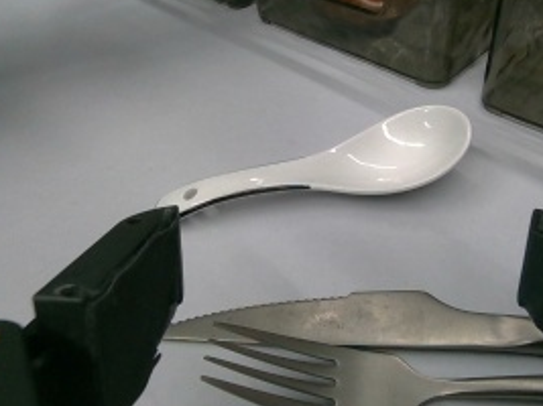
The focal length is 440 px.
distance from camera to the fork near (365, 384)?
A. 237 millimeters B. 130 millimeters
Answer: B
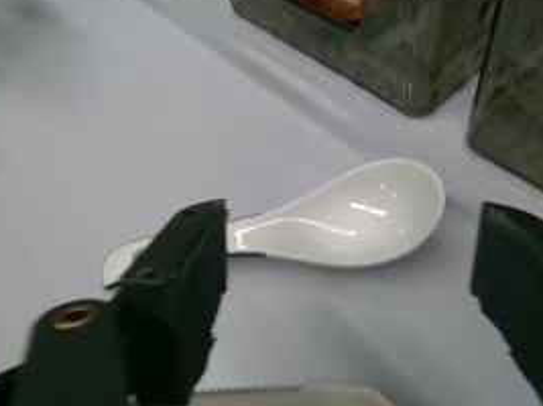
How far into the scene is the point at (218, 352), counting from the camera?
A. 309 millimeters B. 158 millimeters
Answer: B
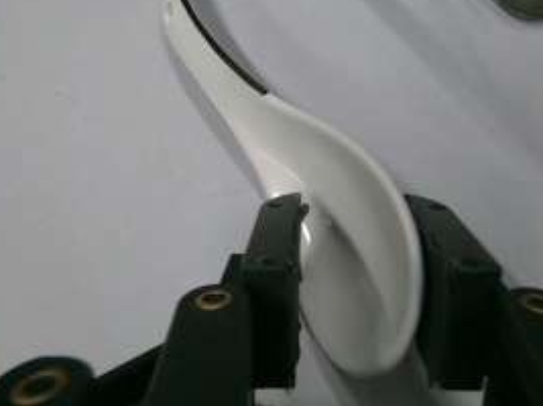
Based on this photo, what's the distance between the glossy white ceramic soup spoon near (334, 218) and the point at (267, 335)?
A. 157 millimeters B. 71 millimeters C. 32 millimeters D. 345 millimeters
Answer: C
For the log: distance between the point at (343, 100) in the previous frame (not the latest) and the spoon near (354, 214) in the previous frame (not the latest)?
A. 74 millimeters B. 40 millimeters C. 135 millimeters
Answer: A
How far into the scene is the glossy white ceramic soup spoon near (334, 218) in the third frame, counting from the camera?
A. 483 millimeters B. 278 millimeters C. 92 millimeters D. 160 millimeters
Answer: C
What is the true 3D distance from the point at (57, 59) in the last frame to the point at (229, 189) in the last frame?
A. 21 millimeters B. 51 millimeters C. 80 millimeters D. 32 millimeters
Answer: C
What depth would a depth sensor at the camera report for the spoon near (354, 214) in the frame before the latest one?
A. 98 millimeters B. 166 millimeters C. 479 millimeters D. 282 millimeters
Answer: B
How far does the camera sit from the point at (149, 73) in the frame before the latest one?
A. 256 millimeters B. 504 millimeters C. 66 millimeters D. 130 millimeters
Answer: A
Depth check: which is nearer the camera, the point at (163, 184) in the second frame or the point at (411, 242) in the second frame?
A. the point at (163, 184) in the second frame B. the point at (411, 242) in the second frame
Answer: B
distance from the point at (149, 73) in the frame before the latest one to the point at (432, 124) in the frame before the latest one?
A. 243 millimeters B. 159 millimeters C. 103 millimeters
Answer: B
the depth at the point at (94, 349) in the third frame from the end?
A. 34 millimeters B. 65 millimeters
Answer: B
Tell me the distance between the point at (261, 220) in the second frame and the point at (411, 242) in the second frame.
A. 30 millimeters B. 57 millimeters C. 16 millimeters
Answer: B
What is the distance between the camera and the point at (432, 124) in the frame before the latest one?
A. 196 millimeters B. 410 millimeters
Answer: A
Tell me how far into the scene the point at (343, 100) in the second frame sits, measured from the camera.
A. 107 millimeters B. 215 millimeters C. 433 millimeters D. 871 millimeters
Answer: B
